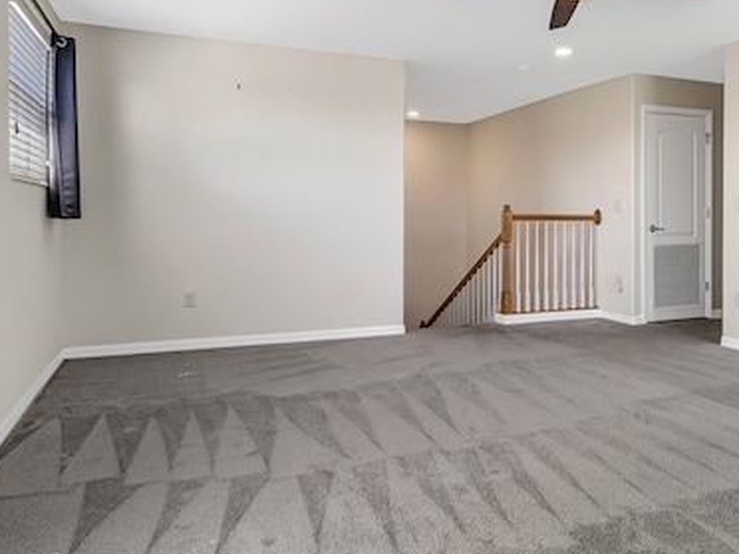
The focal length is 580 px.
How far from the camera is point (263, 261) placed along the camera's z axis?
5162 millimetres

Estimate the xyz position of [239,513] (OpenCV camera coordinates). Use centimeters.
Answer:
(-47, 86, 225)

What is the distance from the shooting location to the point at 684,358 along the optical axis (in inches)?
173

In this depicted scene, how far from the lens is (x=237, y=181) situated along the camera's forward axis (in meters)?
5.06

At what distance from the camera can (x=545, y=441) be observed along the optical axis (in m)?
2.81

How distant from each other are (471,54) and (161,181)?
287 centimetres

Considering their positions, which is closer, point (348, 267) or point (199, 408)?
point (199, 408)

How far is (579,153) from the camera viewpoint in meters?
6.48

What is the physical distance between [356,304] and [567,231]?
8.61 feet

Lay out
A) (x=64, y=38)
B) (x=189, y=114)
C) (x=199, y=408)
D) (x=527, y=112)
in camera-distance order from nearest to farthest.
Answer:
(x=199, y=408)
(x=64, y=38)
(x=189, y=114)
(x=527, y=112)

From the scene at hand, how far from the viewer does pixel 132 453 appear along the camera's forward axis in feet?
9.35

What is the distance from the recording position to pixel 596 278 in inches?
248

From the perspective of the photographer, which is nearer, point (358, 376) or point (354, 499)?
point (354, 499)

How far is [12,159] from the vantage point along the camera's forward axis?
325 centimetres

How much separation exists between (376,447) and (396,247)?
2910 millimetres

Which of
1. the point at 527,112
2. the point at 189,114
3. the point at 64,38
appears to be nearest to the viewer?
the point at 64,38

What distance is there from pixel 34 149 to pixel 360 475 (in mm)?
2880

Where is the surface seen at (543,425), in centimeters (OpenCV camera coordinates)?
(92, 78, 303)

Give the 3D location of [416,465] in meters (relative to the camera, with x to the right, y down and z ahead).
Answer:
(0.21, 0.82, 2.60)

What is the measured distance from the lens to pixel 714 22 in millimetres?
4059

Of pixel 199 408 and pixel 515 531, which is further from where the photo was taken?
pixel 199 408

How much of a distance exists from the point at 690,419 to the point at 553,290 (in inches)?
128

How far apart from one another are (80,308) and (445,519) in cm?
374
